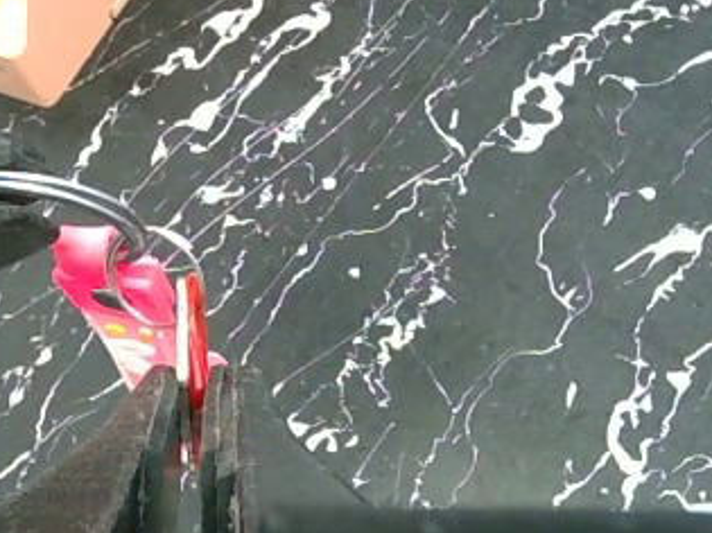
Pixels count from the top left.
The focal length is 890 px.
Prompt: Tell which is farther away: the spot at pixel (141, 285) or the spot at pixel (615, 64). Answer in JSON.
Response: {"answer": "spot at pixel (615, 64)"}

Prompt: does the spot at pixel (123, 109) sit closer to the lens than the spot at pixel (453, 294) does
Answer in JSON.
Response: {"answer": false}

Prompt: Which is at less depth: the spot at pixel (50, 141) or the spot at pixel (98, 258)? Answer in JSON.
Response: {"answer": "spot at pixel (98, 258)"}

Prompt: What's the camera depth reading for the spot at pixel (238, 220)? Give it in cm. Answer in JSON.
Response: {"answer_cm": 41.3}

